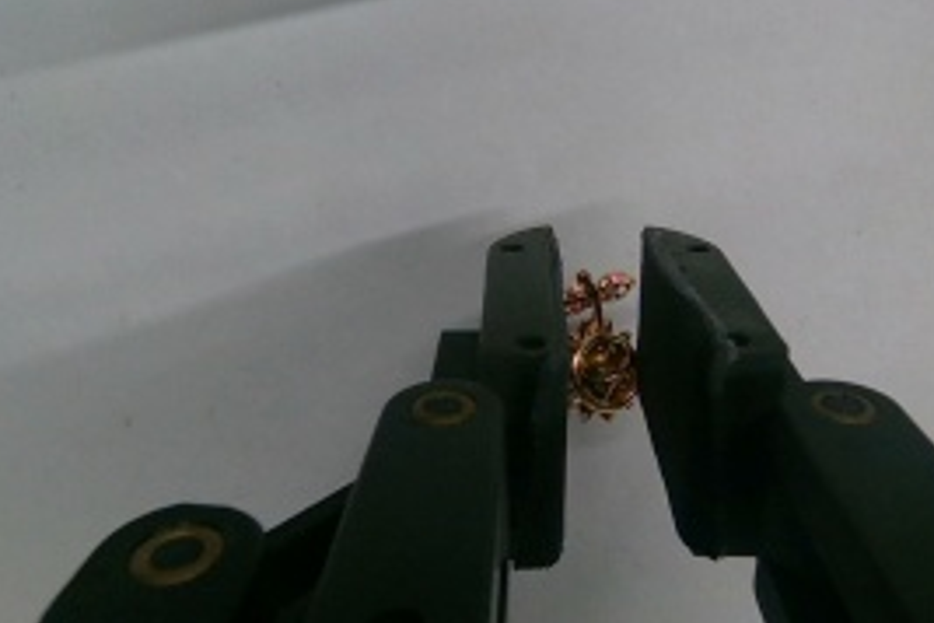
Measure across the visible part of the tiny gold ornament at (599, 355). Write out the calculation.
Physical size: about 2.0 cm
Edges: (599, 278), (599, 418)
Size in pixels = 418 - 278 = 140 px
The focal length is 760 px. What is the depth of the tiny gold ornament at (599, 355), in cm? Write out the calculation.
Depth = focal length * physical size / size in pixels = 760 * 2.0 / 140 = 10.9 cm
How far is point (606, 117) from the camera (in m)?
0.128
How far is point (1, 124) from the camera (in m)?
0.103
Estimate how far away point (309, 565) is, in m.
0.068
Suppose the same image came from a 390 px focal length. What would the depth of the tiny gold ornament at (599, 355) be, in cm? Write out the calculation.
Depth = focal length * physical size / size in pixels = 390 * 2.0 / 140 = 5.6 cm
